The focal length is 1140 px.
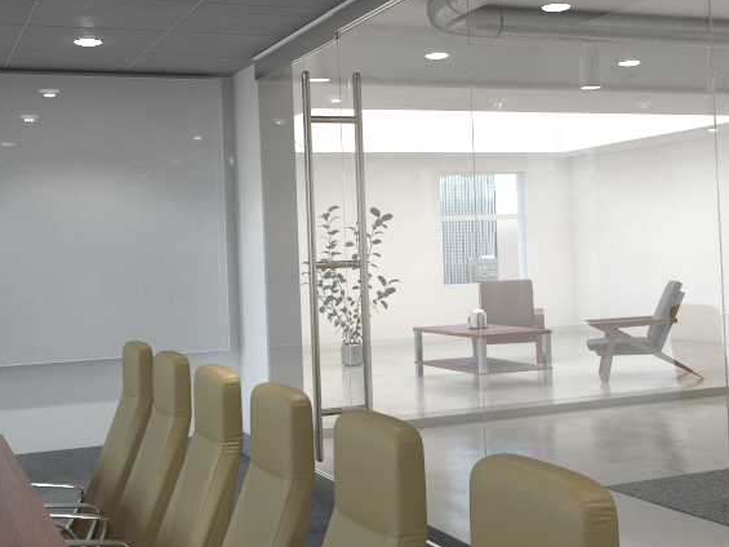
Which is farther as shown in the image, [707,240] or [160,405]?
[160,405]

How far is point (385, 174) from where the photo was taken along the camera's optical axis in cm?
722

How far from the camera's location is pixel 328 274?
829 centimetres

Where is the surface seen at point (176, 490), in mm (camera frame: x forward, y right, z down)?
(4484, -721, 833)

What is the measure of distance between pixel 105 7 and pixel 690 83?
4.55 metres

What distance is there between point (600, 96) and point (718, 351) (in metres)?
1.28

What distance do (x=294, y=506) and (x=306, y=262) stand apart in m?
5.42

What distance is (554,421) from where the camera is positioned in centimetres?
541

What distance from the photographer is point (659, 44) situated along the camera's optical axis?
4.50 metres

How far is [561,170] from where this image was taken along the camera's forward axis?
5240 mm

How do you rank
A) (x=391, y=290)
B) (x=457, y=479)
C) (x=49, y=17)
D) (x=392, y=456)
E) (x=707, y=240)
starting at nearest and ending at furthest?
(x=392, y=456) → (x=707, y=240) → (x=457, y=479) → (x=391, y=290) → (x=49, y=17)

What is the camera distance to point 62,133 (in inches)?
393

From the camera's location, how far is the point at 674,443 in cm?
454

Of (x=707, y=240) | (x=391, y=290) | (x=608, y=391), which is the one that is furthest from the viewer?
(x=391, y=290)

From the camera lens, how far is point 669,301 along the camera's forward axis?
453cm

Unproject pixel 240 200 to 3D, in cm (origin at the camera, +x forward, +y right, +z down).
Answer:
(1054, -113, -67)

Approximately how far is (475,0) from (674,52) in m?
1.77

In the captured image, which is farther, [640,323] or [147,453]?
[147,453]

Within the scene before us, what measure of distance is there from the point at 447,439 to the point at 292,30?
11.8 feet

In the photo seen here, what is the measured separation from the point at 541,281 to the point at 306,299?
356 centimetres

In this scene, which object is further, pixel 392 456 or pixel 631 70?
pixel 631 70

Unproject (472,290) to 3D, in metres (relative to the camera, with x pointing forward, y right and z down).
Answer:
(6.15, 0.58, 0.09)

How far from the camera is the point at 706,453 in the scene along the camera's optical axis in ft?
14.3
